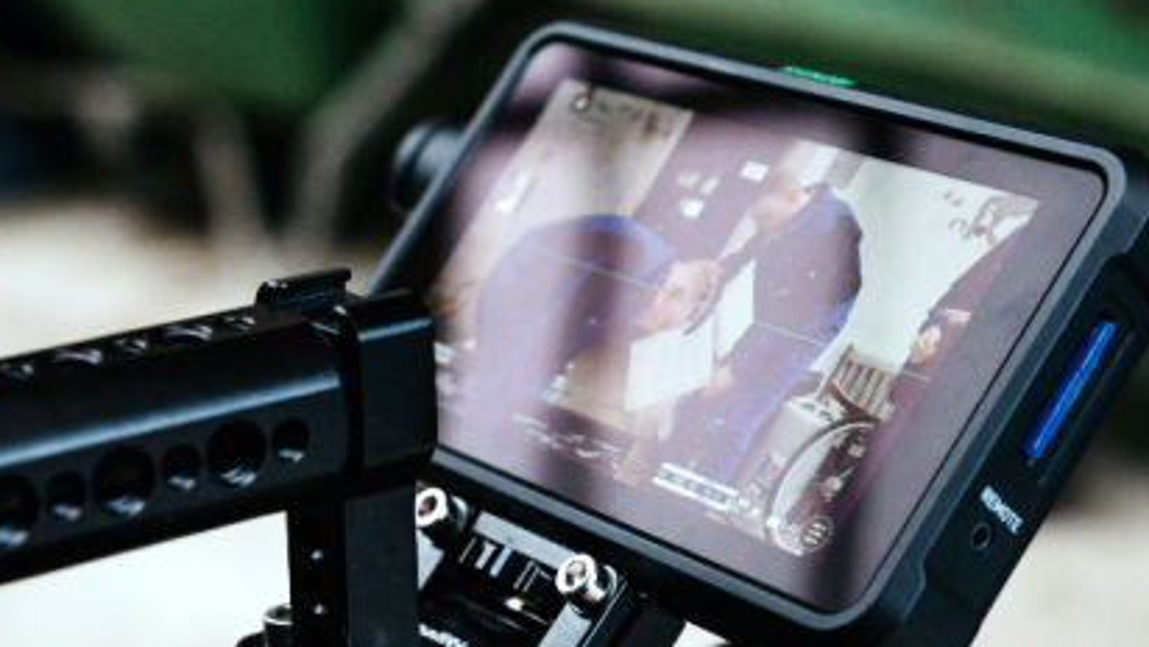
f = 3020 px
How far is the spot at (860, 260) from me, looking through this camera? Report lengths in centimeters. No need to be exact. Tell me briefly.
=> The distance between the lens and the spot at (860, 260) is 58 cm.
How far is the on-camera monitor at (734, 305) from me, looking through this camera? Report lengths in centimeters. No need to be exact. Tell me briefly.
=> The distance between the lens and the on-camera monitor at (734, 305) is 59 cm.
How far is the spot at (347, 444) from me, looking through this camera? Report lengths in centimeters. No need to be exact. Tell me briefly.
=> The distance between the lens and the spot at (347, 444) is 54 cm.
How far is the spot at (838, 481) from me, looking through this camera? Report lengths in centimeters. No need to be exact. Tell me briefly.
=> The distance between the lens and the spot at (838, 481) is 57 cm.
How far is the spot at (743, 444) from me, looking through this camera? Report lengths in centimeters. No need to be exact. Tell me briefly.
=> The distance between the lens and the spot at (743, 444) is 59 cm.
